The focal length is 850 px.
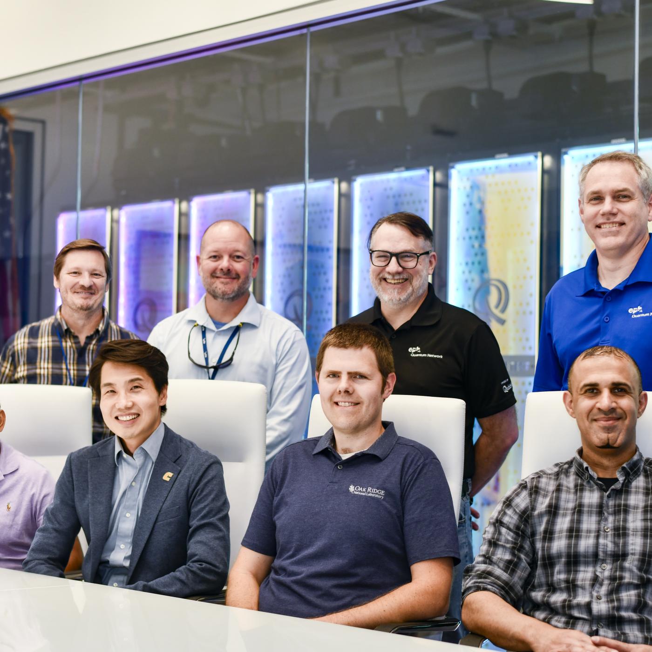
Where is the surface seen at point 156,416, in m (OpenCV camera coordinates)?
(-0.47, 0.25, 2.37)

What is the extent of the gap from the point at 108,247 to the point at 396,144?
2.28 m

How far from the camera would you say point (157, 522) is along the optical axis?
7.45 feet

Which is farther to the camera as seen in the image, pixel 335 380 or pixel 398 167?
pixel 398 167

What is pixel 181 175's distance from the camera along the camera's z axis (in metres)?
5.82

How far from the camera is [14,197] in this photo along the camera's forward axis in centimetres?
619

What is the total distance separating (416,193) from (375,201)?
268 millimetres

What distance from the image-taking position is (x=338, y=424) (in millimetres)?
2211

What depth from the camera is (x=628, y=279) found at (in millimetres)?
2410

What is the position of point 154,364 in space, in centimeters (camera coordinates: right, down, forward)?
(-49, 11, 240)

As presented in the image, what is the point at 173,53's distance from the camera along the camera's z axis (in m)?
4.38

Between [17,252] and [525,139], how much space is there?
373 cm

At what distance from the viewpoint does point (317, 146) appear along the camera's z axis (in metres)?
5.21

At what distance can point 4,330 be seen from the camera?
6.15 meters

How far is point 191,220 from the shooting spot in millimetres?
5730

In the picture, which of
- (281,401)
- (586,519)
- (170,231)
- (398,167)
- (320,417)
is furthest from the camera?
(170,231)

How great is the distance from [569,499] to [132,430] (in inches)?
45.7

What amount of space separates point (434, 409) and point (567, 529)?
508mm

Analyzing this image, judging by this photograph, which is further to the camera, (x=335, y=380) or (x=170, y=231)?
(x=170, y=231)

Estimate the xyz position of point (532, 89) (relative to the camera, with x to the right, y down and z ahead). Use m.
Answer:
(1.09, -1.25, 4.47)

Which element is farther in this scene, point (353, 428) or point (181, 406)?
point (181, 406)

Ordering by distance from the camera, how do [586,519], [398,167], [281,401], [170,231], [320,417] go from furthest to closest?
[170,231]
[398,167]
[281,401]
[320,417]
[586,519]

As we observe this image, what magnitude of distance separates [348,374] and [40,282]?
444 cm
